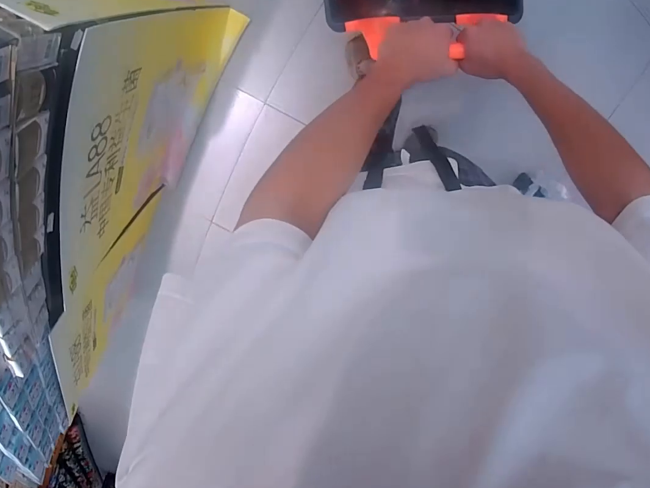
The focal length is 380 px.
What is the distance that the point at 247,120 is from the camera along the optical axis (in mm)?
1379

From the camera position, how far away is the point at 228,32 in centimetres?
116.0

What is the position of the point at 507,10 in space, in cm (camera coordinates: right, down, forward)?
(33.8, -46.0, 57.3)

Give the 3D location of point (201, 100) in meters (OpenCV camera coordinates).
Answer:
(-0.481, -0.518, 1.296)

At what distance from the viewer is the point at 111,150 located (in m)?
0.85

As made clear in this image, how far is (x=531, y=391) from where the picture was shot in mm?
166

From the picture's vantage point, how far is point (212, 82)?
1.26 m

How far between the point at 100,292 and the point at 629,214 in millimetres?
1534

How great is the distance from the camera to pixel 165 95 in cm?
108.7

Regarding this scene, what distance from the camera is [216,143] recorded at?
4.730ft

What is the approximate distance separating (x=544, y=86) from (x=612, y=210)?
0.568 ft

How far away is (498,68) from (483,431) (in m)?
0.42

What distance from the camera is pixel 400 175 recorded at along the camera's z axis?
1.713ft

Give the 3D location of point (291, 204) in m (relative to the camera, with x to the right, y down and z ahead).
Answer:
(-0.029, -0.033, 0.317)

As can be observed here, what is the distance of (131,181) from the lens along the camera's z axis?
1.13 metres
